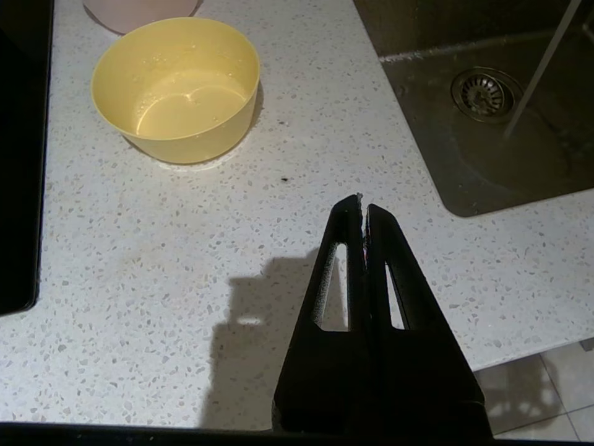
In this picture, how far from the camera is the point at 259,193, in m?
It's 0.322 m away.

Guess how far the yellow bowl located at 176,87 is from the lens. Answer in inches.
Depth: 14.5 in.

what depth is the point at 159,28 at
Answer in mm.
About 353 mm from the camera.

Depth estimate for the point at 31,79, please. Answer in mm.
About 376 mm.

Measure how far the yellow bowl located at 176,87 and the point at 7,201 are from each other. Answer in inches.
Best guess: 6.3 in.

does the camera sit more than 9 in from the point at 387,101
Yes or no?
yes

